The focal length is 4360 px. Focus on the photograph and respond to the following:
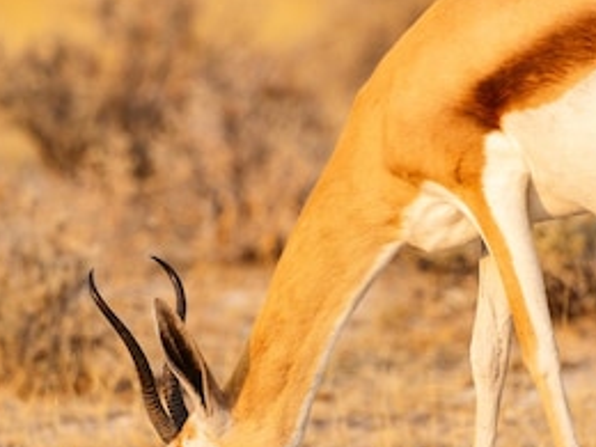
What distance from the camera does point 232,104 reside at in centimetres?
2444

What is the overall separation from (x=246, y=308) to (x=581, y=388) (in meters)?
3.44

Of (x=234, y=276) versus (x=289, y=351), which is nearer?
(x=289, y=351)

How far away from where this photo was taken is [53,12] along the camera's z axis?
115ft

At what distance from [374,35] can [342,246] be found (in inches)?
738

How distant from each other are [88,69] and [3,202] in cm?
755

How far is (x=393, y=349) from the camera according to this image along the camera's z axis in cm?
2015

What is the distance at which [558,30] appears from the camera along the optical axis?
12.1m

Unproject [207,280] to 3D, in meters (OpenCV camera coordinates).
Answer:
(-0.48, 0.30, 22.89)

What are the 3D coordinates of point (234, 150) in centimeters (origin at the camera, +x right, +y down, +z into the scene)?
(-34, -40, 2364)

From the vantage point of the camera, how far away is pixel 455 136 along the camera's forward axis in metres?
12.3

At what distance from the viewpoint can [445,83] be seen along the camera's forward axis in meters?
12.3

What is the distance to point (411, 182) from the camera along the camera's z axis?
12.6 m

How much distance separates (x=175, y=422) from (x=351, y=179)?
88cm

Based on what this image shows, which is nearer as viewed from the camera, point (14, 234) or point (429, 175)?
point (429, 175)

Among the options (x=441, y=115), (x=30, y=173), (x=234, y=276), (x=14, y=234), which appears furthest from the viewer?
(x=30, y=173)

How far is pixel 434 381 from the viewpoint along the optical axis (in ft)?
62.5

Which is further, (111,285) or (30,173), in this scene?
(30,173)

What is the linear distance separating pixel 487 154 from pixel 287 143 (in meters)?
11.3

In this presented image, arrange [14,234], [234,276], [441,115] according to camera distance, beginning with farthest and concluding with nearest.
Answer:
1. [234,276]
2. [14,234]
3. [441,115]

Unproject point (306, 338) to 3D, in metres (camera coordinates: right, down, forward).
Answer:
(0.02, 0.33, 12.73)

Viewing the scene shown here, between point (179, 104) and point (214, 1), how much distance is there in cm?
749

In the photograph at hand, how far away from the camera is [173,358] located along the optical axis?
12.3m
